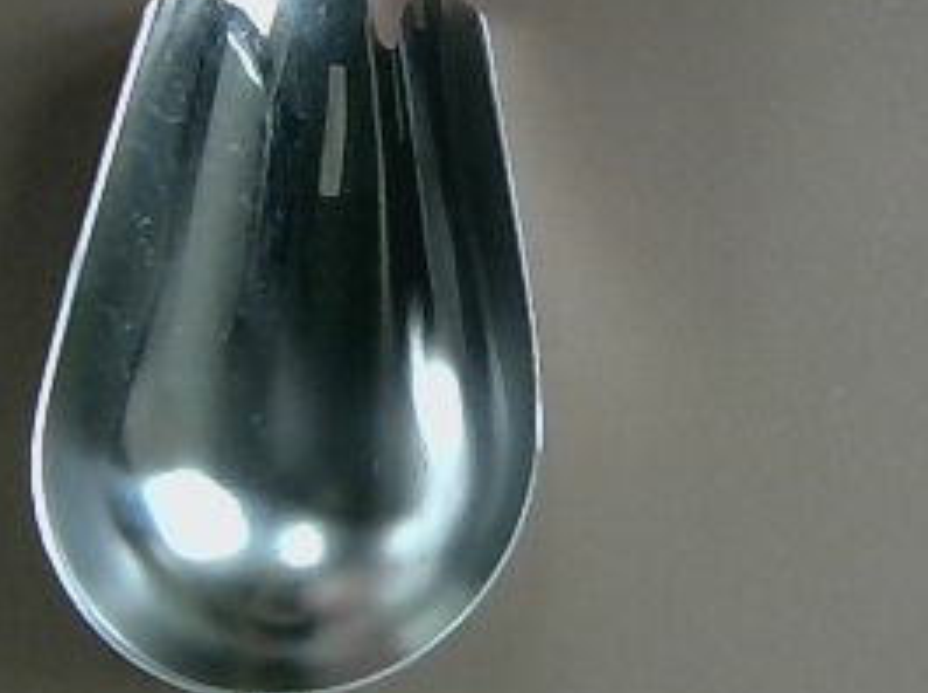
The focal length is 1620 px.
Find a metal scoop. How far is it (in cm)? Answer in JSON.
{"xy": [288, 414], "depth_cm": 32.2}
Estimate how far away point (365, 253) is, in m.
0.328
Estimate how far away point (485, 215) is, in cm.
32.6
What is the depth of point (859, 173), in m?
0.345
